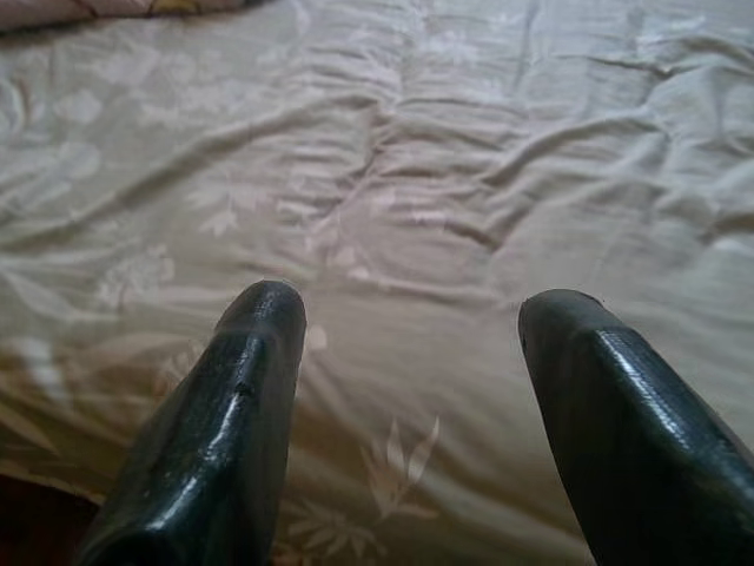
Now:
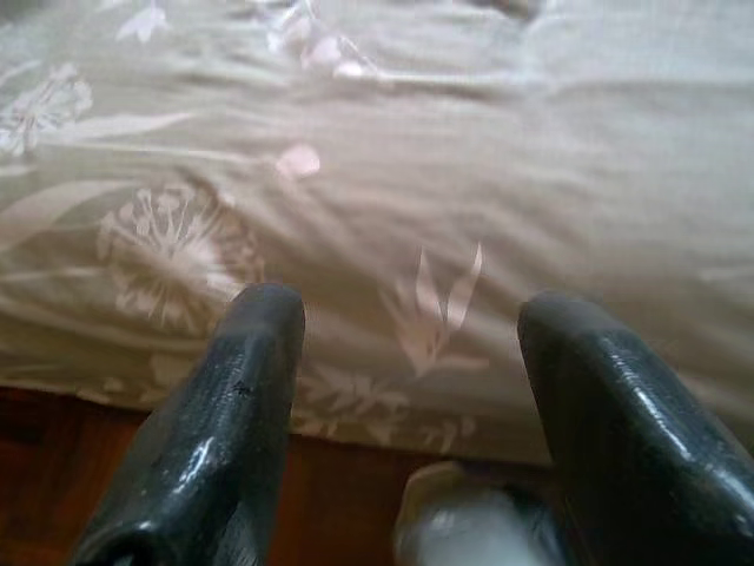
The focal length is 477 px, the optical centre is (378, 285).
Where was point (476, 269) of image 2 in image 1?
[434, 437]
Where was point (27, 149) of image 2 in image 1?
[121, 303]
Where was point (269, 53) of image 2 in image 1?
[304, 252]
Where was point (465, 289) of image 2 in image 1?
[424, 451]
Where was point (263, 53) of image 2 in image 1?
[300, 252]
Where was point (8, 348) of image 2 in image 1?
[60, 451]
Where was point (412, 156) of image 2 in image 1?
[396, 344]
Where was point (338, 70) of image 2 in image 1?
[351, 272]
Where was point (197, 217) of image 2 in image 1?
hidden
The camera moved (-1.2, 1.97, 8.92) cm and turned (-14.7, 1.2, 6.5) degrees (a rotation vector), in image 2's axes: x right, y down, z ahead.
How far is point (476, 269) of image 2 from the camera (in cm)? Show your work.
Same point in image 1: (434, 437)
Lens distortion: small
Without the rotation = (434, 437) rotated by (14.7, -1.2, -6.5) degrees = (431, 304)
Shift in x = 431 − 476 = -45 px
Pixels from centre = 431 − 378 = 53 px
Depth = (focal length × move right − pixels from centre × move ahead) ÷ shift = (477 × (-1.2) − 53 × 8.92) ÷ (-45) = (-572.4 − 472.76) ÷ (-45) = -1045.16 ÷ (-45) = 23.2 cm
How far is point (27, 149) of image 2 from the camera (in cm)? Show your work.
Same point in image 1: (121, 303)
Lens distortion: small
Without the rotation = (121, 303) rotated by (14.7, -1.2, -6.5) degrees = (101, 210)
Shift in x = 101 − 27 = 74 px
Pixels from centre = 101 − 378 = -277 px
Depth = (focal length × move right − pixels from centre × move ahead) ÷ shift = (477 × (-1.2) − (-277) × 8.92) ÷ 74 = (-572.4 − (-2470.84)) ÷ 74 = 1898.44 ÷ 74 = 25.7 cm
